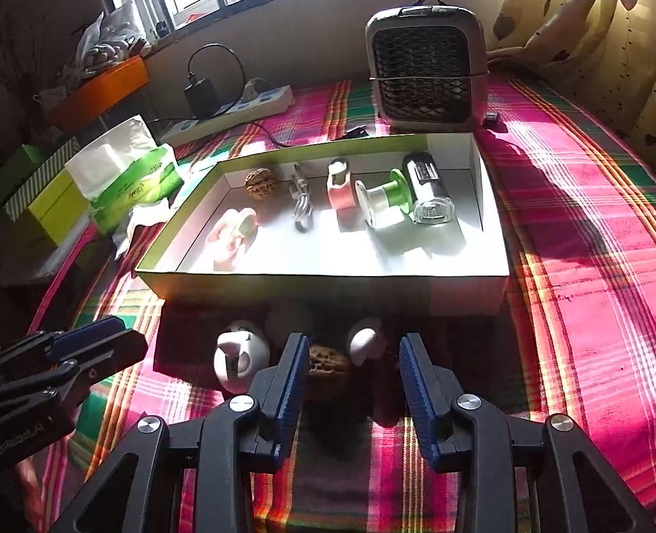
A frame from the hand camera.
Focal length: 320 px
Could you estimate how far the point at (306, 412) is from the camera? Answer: About 148 mm
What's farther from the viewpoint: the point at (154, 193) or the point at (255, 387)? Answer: The point at (154, 193)
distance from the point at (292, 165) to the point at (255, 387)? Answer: About 225 mm
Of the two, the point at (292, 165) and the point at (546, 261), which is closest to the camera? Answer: The point at (546, 261)
